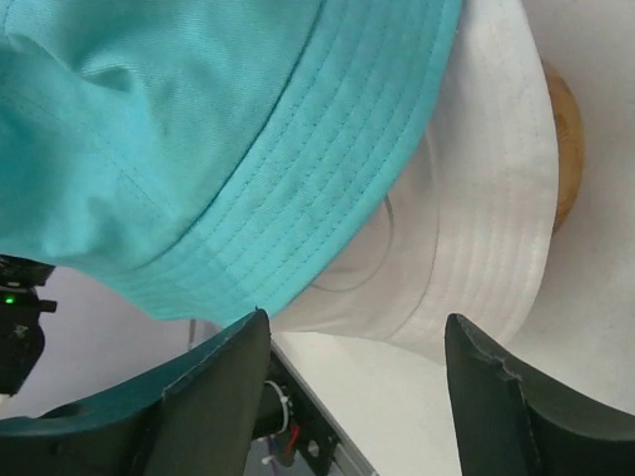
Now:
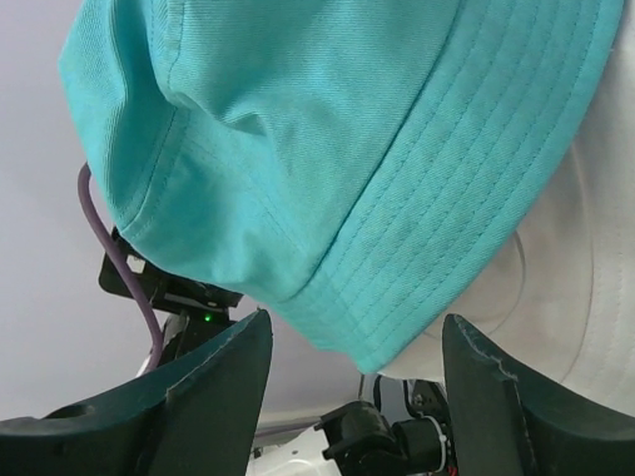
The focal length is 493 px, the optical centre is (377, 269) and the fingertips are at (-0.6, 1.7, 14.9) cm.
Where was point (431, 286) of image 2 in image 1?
[319, 241]
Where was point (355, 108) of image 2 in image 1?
[236, 69]
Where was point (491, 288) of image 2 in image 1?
[365, 241]
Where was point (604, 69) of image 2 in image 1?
[451, 48]
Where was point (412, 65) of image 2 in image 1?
[292, 29]
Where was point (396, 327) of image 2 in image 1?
[285, 281]
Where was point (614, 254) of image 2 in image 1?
[455, 206]
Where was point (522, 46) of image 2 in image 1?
[386, 20]
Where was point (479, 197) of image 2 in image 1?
[360, 159]
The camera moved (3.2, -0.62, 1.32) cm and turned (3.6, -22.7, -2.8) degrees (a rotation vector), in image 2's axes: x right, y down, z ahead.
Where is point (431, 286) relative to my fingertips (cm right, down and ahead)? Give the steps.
In image 1: (319, 241)
Lens distortion: small
Corrected for the turn = (319, 241) rotated by (-3.6, 22.7, 2.8) degrees = (519, 274)
Parallax in x = 519 - 431 = 88 px
Pixels from centre = 519 - 377 = 142 px
Depth = (focal length * move right - pixels from centre * move ahead) / parallax = (493 * 3.2 - 142 * 1.32) / 88 = (1577.6 - 187.44) / 88 = 1390.16 / 88 = 15.8 cm
Right of the camera = (x - centre x) * depth / focal length = (431 - 377) * 15.8 / 493 = 1.7 cm
Down from the camera = (y - centre y) * depth / focal length = (286 - 269) * 15.8 / 493 = 0.5 cm
From the fingertips = (right, down, depth) - fingertips = (1.7, 0.5, 15.8) - (-0.6, 1.7, 14.9) = (2.3, -1.2, 0.9) cm
Between the fingers? maybe
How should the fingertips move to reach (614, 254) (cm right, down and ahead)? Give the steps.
In image 1: (455, 206)
Lens distortion: small
Corrected for the turn = (455, 206) rotated by (-3.6, 22.7, 2.8) degrees = (683, 240)
Parallax in x = 683 - 614 = 69 px
Pixels from centre = 683 - 377 = 306 px
Depth = (focal length * move right - pixels from centre * move ahead) / parallax = (493 * 3.2 - 306 * 1.32) / 69 = (1577.6 - 403.92) / 69 = 1173.68 / 69 = 17.0 cm
Right of the camera = (x - centre x) * depth / focal length = (614 - 377) * 17.0 / 493 = 8.2 cm
Down from the camera = (y - centre y) * depth / focal length = (254 - 269) * 17.0 / 493 = -0.5 cm
From the fingertips = (right, down, depth) - fingertips = (8.2, -0.5, 17.0) - (-0.6, 1.7, 14.9) = (8.8, -2.2, 2.1) cm
Between the fingers? no
